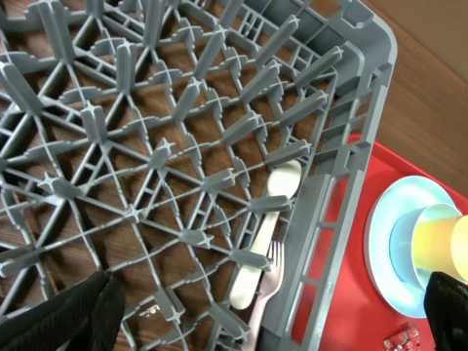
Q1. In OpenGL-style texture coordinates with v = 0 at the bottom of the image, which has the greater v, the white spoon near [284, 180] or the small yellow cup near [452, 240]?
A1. the white spoon

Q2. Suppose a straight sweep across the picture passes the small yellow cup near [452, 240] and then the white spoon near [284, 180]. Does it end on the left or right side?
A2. left

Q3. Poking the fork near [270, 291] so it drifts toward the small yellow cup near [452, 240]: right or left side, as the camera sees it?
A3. left

